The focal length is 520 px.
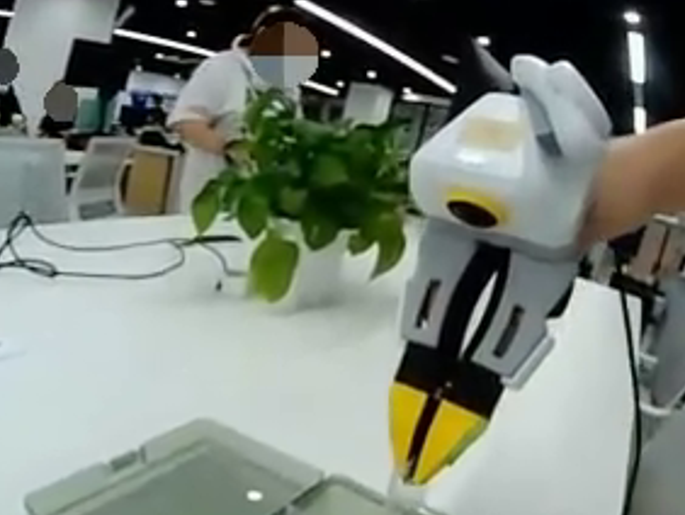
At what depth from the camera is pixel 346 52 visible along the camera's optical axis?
563.1cm

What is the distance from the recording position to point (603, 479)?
0.404 metres

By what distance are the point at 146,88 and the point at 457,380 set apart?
5.874 metres

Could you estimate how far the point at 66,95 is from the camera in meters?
3.441

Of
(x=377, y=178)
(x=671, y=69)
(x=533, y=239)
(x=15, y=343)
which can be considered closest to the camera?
(x=533, y=239)

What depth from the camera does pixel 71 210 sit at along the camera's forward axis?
2.491 metres

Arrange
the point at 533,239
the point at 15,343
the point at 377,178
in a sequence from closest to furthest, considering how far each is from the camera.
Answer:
the point at 533,239 → the point at 15,343 → the point at 377,178

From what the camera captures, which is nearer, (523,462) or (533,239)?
(533,239)

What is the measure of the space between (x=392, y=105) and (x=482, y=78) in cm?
383.5

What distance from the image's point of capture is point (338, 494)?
0.949ft

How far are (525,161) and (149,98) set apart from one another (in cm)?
566.8

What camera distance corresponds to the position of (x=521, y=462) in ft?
1.393

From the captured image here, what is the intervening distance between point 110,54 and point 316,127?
11.640ft

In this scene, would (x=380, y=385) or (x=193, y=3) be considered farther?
(x=193, y=3)

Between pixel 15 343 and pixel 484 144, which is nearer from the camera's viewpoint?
pixel 484 144

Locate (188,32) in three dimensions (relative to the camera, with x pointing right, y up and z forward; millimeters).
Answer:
(-1849, 2607, 5329)

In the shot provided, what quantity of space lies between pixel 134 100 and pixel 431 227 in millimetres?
5574

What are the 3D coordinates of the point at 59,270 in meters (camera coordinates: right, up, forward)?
(-0.460, -0.002, 0.738)

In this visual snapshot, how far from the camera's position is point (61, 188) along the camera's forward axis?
1095 millimetres

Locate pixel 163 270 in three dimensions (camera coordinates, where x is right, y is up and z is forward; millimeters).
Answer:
(-302, -14, 829)

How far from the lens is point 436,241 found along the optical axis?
0.848 ft

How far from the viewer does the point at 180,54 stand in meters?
5.350

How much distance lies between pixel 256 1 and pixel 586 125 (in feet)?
18.971
